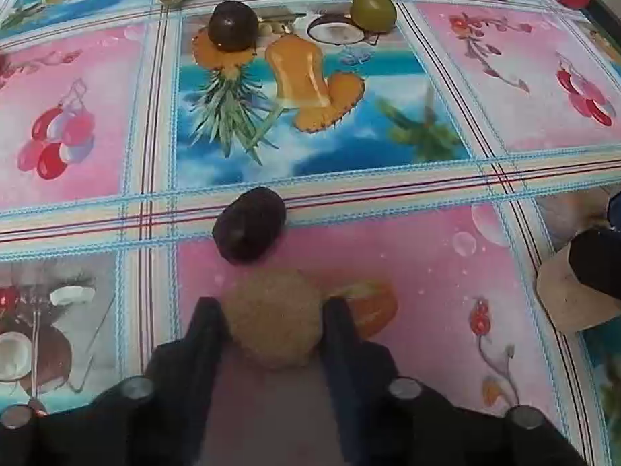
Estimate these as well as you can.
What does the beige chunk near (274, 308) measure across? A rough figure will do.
0.03 m wide.
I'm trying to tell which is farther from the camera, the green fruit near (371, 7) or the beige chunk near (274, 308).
My answer is the green fruit.
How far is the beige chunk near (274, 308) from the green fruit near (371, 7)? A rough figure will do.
About 0.17 m apart.
